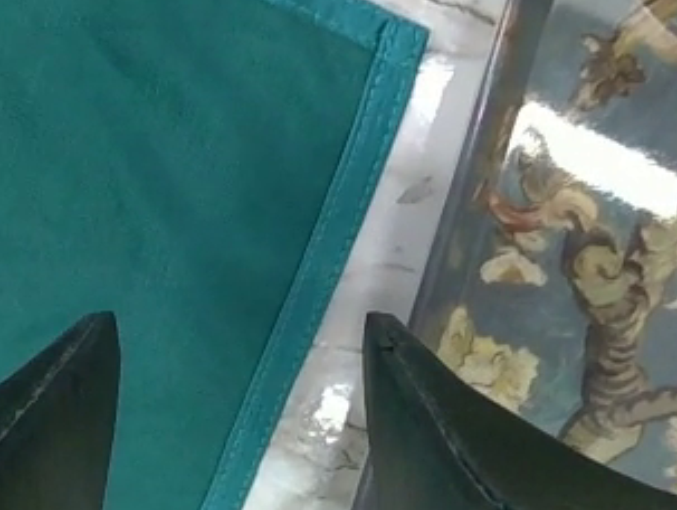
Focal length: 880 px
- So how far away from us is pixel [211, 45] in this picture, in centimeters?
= 17.5
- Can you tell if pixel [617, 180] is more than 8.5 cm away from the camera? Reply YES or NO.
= YES.
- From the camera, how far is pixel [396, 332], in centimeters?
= 13.4
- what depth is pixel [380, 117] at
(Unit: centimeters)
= 18.0
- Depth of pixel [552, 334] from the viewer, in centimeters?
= 19.0
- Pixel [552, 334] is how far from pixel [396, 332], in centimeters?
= 6.8
